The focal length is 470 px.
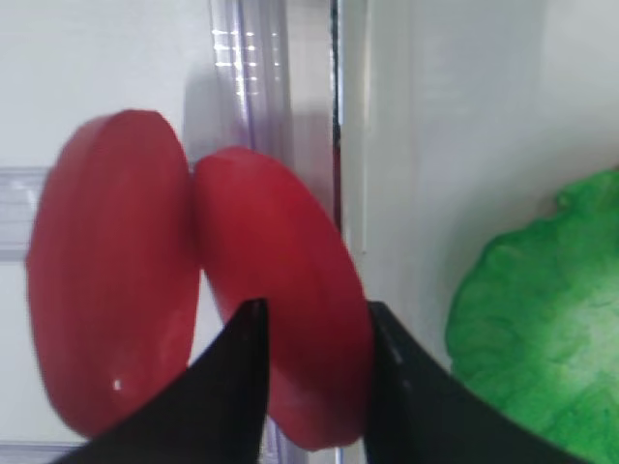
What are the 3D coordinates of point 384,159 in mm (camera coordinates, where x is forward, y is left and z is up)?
(154, -24, 17)

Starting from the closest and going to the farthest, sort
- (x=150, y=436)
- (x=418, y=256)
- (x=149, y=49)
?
(x=150, y=436)
(x=149, y=49)
(x=418, y=256)

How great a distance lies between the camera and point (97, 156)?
3.73 inches

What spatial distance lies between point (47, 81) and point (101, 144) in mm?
73

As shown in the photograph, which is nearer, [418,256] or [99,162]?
[99,162]

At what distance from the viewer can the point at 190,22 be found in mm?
142

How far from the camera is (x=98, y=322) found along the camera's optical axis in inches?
3.51

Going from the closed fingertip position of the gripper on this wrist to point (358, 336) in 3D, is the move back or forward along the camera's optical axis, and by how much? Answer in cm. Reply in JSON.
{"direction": "back", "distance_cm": 2.5}

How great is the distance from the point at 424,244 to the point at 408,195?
0.019 m

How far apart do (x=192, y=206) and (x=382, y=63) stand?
71 millimetres

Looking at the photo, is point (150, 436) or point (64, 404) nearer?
point (150, 436)

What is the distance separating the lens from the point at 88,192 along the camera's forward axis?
0.092 m

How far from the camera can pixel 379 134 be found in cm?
15.1

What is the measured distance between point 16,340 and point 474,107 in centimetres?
19.0

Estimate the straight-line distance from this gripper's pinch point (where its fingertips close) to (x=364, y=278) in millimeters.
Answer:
52

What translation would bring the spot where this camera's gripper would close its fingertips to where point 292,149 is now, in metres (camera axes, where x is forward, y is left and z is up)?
(0.033, 0.007, 0.048)

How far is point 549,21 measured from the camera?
137 millimetres

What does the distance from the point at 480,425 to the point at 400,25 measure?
0.111 metres

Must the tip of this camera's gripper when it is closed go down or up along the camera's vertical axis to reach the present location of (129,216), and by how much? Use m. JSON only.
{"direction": "up", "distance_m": 0.027}

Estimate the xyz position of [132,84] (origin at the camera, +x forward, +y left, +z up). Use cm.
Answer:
(15.0, 5.6, 4.0)

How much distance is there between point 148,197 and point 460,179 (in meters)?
0.099

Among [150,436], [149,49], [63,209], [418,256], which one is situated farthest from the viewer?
[418,256]

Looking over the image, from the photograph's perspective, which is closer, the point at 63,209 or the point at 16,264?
the point at 63,209

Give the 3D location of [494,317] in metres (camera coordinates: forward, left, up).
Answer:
(0.153, -0.059, -0.034)

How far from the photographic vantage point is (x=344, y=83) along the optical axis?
0.478 ft

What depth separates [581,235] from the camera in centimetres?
14.0

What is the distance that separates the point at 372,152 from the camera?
0.503 ft
